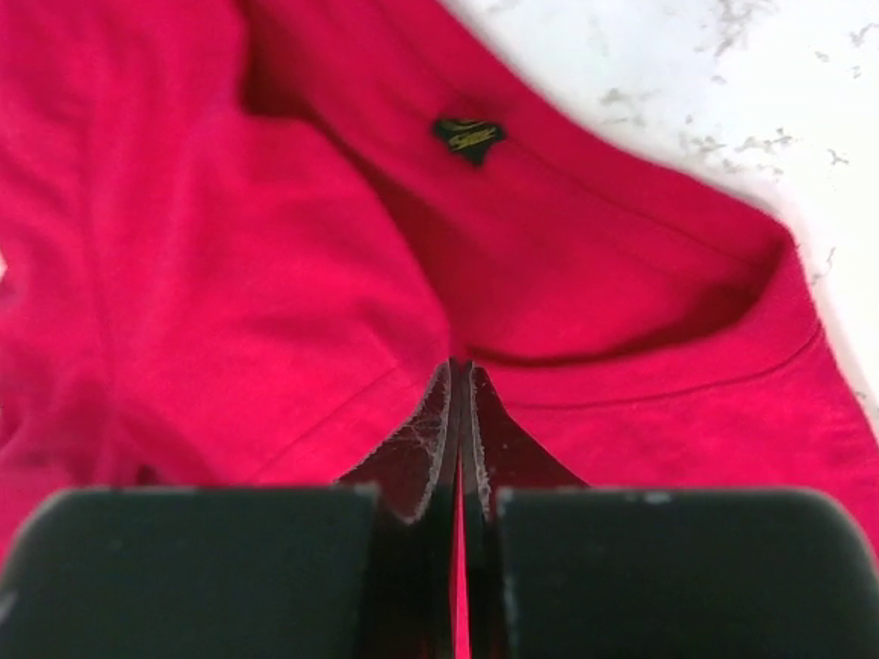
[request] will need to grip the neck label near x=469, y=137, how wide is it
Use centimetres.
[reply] approx. 1.4 cm
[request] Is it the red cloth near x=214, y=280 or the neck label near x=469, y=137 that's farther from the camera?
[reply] the red cloth
